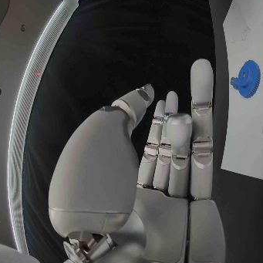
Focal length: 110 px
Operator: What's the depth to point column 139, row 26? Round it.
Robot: Approximately 0.62 m
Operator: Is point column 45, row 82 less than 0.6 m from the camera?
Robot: No
